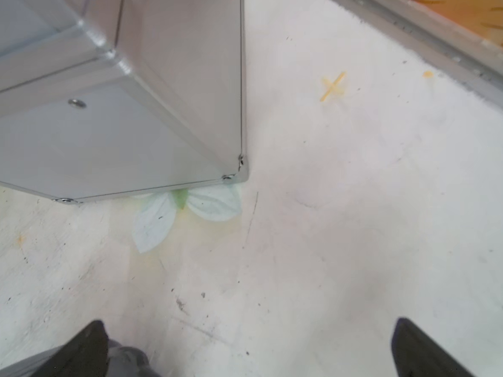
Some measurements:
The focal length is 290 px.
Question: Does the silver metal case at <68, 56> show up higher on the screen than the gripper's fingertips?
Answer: yes

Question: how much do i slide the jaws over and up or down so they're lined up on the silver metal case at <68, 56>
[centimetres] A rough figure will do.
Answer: 5 cm left and 8 cm up

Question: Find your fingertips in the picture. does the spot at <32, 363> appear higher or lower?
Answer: lower

